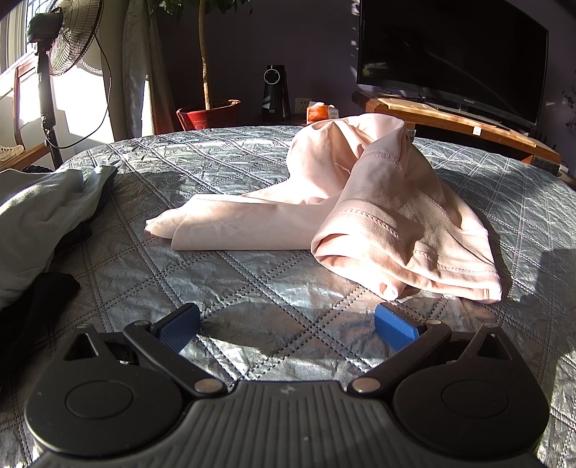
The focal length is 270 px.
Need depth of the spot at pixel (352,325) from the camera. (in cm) 14.9 cm
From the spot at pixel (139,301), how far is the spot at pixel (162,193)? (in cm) 16.0 cm
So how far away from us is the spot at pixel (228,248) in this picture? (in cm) 20.1 cm
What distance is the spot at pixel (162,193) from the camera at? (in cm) 28.0 cm
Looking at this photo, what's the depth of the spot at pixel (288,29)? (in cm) 94.7 cm
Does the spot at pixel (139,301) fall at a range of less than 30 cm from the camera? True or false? True
